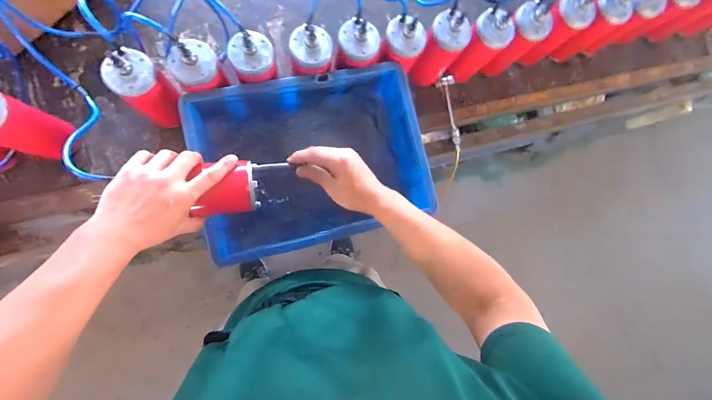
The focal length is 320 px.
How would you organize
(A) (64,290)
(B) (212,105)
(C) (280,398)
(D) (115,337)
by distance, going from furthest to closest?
(D) (115,337) > (B) (212,105) > (A) (64,290) > (C) (280,398)

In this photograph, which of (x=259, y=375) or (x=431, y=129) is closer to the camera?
(x=259, y=375)

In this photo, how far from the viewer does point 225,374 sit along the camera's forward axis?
0.339 metres

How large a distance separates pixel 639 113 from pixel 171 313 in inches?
69.08

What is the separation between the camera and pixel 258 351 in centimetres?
35.6

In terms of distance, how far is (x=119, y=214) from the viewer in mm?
368

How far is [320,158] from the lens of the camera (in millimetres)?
470

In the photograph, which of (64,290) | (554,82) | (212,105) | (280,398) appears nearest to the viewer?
(280,398)

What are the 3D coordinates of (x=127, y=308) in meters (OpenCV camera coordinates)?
(-0.830, 0.396, 1.159)

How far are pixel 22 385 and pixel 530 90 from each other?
975 millimetres

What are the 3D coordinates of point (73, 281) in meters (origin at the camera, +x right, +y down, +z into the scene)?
(-0.285, 0.082, 0.322)

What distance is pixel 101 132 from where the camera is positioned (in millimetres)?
626

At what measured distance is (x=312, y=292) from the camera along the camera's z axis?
491 mm

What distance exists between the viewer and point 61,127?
0.579 m

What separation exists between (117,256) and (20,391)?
0.132 metres

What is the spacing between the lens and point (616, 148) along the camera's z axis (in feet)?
3.931

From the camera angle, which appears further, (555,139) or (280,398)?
(555,139)

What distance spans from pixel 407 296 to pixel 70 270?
1211 millimetres

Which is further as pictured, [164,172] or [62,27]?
[62,27]

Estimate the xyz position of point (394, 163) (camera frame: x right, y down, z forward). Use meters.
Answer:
(0.078, -0.073, 0.645)

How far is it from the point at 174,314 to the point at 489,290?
4.010ft

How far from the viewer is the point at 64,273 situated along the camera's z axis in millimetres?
320

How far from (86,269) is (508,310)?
19.15 inches
